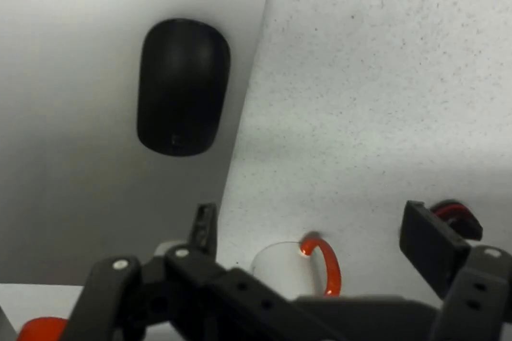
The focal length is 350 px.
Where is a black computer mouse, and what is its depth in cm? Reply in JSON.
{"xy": [186, 49], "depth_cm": 23.6}
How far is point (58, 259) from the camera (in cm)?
40.8
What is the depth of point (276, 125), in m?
0.324
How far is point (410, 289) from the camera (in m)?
0.509
